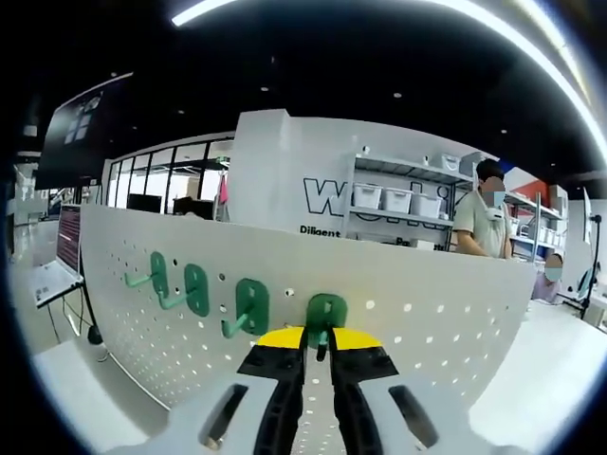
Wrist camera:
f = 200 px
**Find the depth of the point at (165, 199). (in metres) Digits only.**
3.53

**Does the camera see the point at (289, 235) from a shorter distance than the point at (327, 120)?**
Yes.

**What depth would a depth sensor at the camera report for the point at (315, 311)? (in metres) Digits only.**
0.12

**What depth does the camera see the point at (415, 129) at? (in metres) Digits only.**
2.36

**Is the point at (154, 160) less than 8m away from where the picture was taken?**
Yes.

